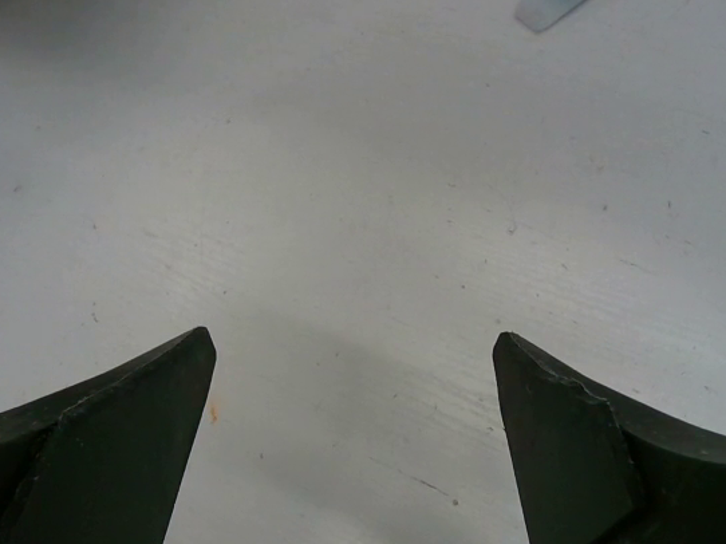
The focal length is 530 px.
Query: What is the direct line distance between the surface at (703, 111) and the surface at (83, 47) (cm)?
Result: My estimate is 39 cm.
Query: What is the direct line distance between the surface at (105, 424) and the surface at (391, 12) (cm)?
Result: My estimate is 31 cm.
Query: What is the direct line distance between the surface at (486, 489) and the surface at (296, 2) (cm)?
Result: My estimate is 32 cm.
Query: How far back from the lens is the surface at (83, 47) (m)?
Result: Somewhere near 0.37 m.
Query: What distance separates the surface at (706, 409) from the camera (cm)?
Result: 22 cm.
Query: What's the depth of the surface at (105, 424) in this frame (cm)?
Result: Somewhere near 9 cm.
